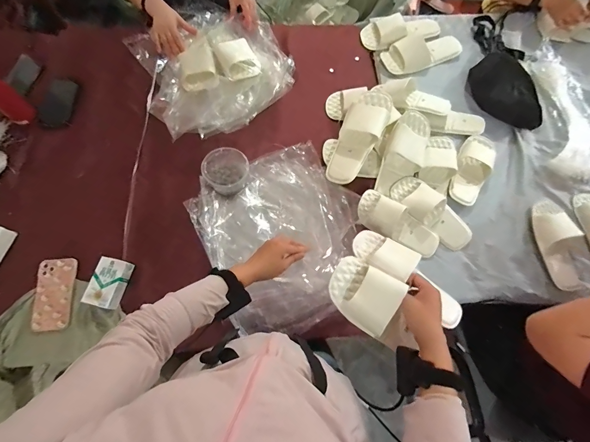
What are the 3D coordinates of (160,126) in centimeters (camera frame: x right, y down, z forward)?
(-35.3, -24.8, 77.7)

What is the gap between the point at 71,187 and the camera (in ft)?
2.430

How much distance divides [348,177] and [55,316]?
754mm

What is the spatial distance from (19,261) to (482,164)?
121.0 cm

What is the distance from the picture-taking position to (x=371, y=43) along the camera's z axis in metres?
0.952

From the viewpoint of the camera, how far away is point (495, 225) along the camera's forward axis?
30.28 inches

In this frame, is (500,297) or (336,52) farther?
(336,52)

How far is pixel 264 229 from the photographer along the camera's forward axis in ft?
2.395

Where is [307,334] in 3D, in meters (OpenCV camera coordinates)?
(0.029, 0.264, 0.688)

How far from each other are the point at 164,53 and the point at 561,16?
120.8 centimetres

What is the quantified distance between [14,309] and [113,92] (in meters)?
0.576

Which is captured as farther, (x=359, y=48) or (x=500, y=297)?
(x=359, y=48)

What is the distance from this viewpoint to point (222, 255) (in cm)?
69.8

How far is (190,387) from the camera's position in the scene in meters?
0.287

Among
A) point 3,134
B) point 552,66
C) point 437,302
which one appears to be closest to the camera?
point 437,302

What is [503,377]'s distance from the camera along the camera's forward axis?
886 millimetres

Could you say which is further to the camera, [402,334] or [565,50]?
[565,50]

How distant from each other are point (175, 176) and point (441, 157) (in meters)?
0.696

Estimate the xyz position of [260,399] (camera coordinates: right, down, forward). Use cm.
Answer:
(-3.3, 17.0, 28.2)

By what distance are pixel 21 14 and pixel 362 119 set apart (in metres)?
1.462

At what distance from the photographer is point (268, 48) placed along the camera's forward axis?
2.923 feet

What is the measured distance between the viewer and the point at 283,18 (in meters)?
1.220

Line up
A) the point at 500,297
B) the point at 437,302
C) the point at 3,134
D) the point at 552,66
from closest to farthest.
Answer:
the point at 437,302 → the point at 500,297 → the point at 3,134 → the point at 552,66
